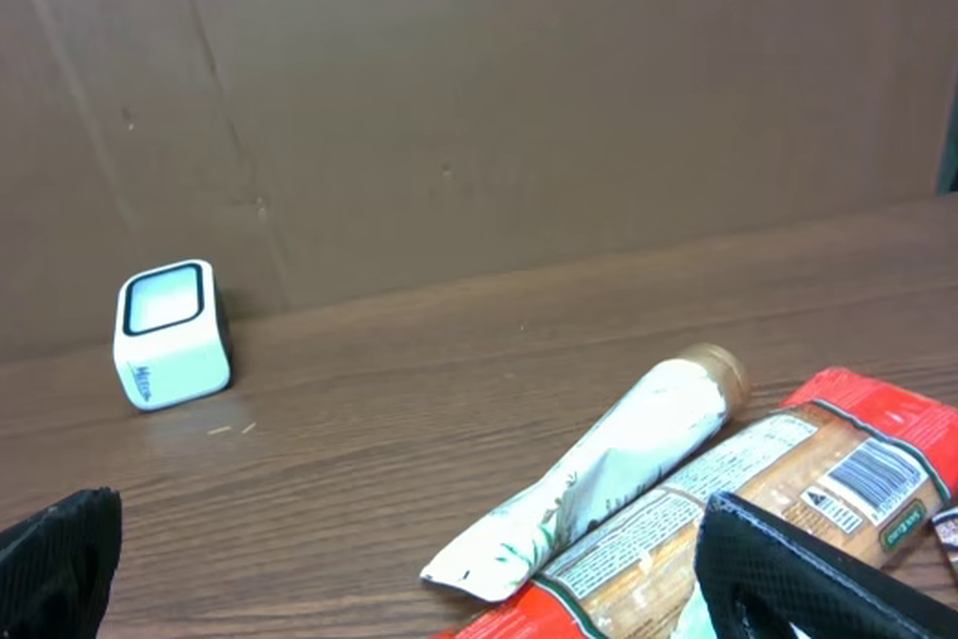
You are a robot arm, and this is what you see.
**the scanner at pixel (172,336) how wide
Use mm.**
93 mm

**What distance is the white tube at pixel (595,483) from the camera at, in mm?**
289 mm

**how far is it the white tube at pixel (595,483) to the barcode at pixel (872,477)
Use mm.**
122 mm

